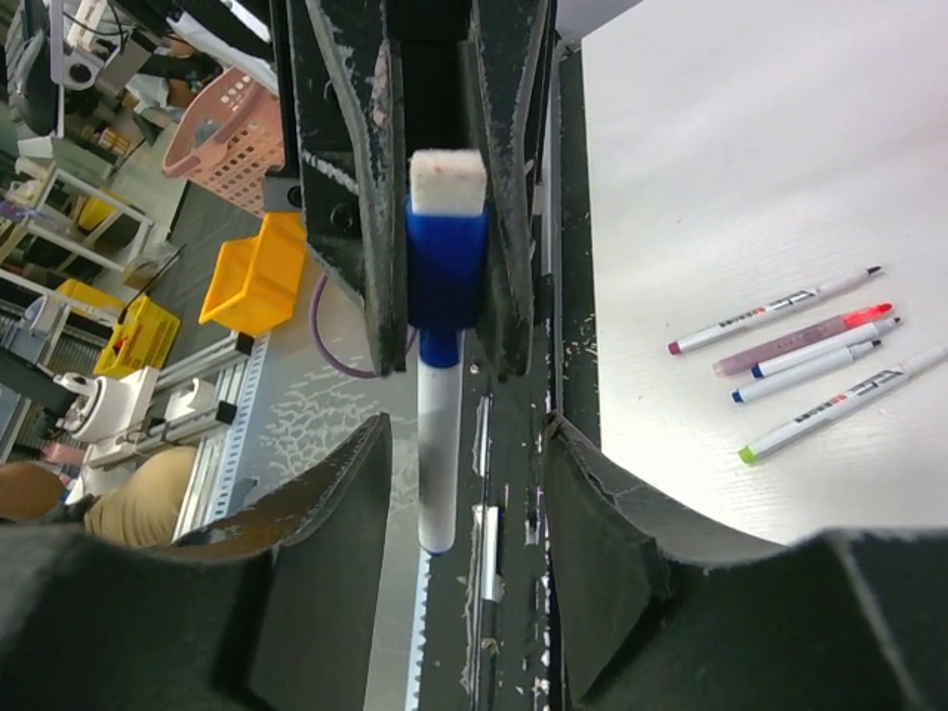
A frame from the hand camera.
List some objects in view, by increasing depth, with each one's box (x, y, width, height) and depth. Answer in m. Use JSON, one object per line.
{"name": "white marker", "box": [418, 358, 44, 196], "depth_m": 0.116}
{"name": "white marker", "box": [739, 345, 209, 120], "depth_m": 0.323}
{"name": "white marker", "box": [751, 317, 150, 62], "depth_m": 0.337}
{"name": "white marker", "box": [732, 341, 149, 62], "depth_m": 0.341}
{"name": "red marker", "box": [714, 304, 179, 72], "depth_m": 0.350}
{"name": "white marker", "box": [668, 267, 213, 89], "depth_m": 0.369}
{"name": "yellow plastic bin", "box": [198, 213, 109, 123], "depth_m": 0.751}
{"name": "pink laundry basket", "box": [163, 68, 121, 150], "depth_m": 0.805}
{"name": "yellow plastic bin", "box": [93, 296, 88, 82], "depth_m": 3.151}
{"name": "yellow plastic bin", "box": [56, 278, 68, 33], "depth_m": 3.749}

